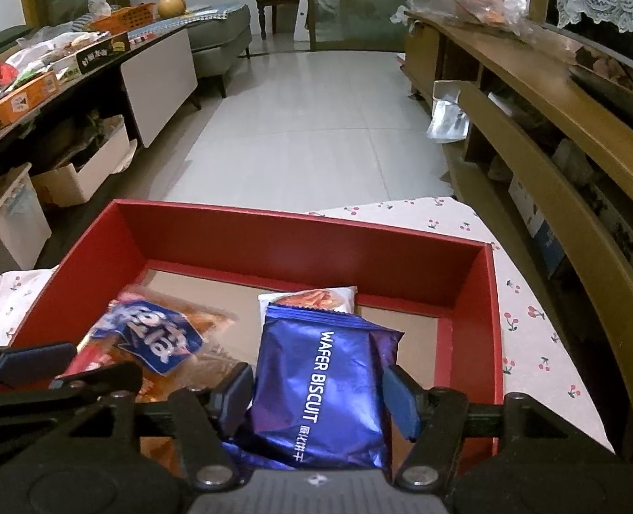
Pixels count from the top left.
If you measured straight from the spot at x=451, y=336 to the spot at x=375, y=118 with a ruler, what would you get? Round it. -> ~113 cm.
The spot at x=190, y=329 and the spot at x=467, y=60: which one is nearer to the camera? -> The spot at x=190, y=329.
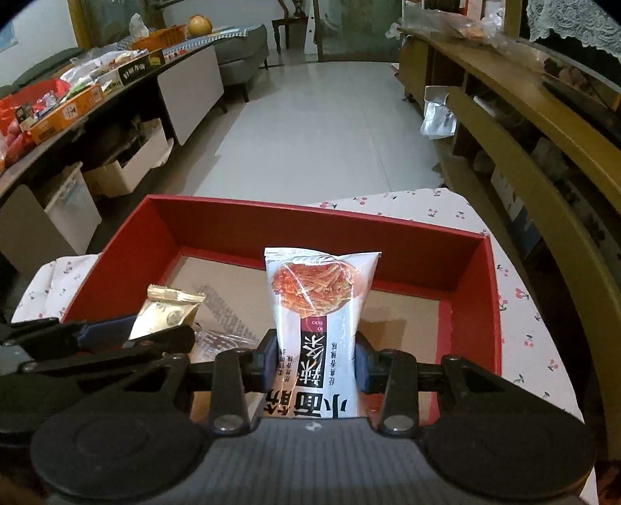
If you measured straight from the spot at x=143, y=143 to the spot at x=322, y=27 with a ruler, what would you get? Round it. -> ~211 cm.
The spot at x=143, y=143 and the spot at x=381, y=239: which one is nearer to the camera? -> The spot at x=381, y=239.
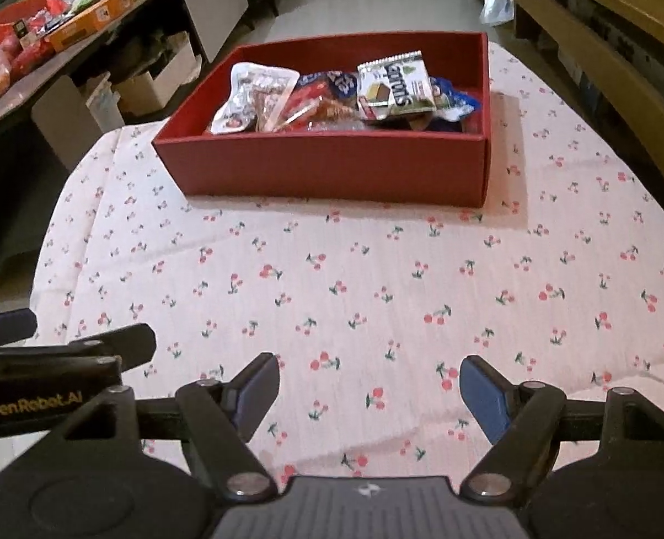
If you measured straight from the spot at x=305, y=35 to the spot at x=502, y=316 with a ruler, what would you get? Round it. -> ~141 cm.
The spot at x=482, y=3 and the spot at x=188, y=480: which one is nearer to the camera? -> The spot at x=188, y=480.
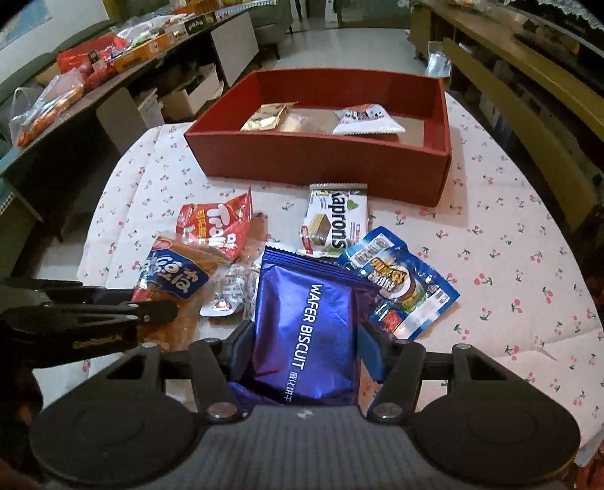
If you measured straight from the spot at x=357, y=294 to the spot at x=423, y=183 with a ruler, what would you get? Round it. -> ~15 cm.
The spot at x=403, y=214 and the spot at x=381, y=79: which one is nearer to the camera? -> The spot at x=403, y=214.
